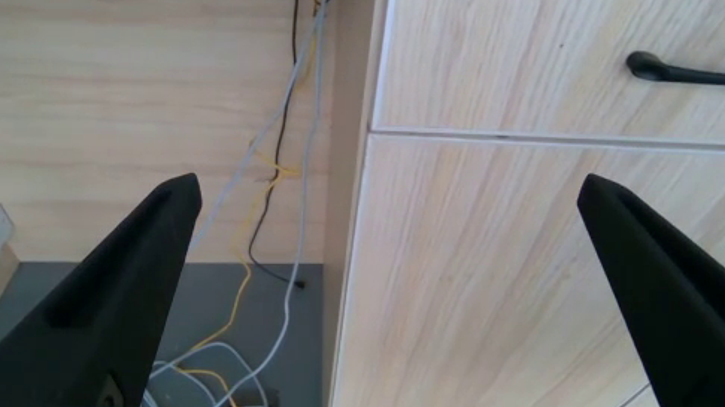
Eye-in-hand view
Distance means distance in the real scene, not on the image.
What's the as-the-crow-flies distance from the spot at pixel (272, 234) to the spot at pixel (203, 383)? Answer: roughly 0.351 m
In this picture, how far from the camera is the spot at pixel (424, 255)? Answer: roughly 0.487 m
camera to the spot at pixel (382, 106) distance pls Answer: roughly 0.348 m
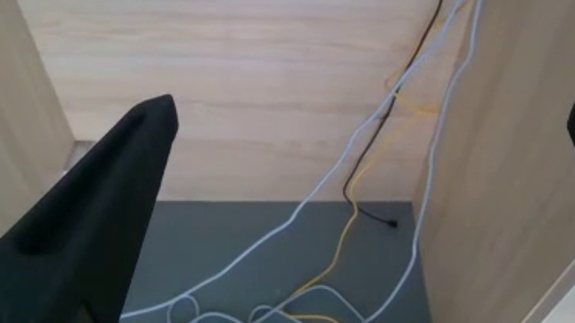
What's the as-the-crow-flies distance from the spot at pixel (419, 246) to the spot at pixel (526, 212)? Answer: roughly 0.513 m
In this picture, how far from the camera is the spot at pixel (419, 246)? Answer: roughly 1.149 m
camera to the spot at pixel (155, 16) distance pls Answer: roughly 0.864 m
